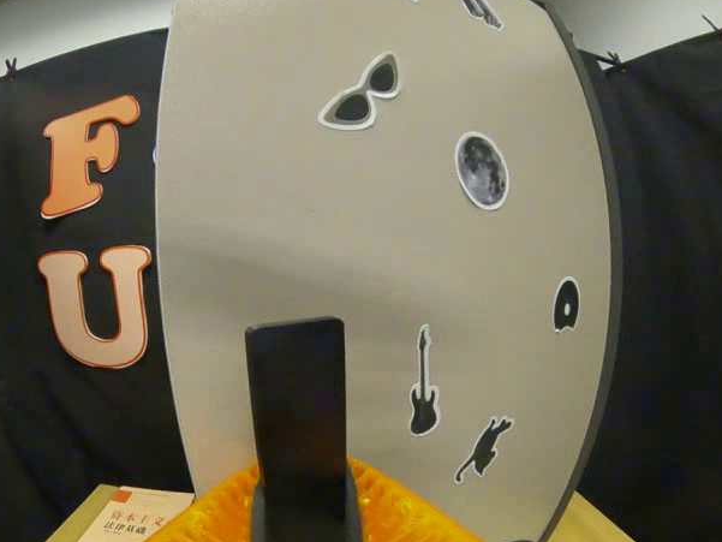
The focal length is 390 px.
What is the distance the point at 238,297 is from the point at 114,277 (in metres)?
0.677

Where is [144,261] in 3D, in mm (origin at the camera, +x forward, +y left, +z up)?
(664, 405, 27)

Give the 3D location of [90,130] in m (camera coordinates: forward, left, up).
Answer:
(0.645, 0.557, 0.364)

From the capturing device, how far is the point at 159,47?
662mm

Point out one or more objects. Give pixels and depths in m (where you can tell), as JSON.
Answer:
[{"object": "pale shoe cabinet door", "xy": [296, 213], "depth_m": 0.150}, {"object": "book", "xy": [129, 525]}]

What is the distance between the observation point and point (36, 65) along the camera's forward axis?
24.30 inches

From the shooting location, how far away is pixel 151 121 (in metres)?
0.659

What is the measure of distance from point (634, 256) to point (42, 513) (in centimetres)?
176.2

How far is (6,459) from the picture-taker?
56.6 cm

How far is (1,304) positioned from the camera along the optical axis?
0.622 m

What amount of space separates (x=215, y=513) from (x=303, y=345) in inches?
2.82

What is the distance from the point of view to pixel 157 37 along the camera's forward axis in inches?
26.09

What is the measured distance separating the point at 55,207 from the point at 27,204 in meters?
0.094

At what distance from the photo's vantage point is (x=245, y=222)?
141 millimetres

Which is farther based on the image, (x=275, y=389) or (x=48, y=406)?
(x=48, y=406)

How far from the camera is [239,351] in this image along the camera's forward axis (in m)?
0.138

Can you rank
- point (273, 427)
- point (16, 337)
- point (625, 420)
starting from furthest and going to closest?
point (625, 420), point (16, 337), point (273, 427)

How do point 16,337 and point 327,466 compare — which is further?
point 16,337
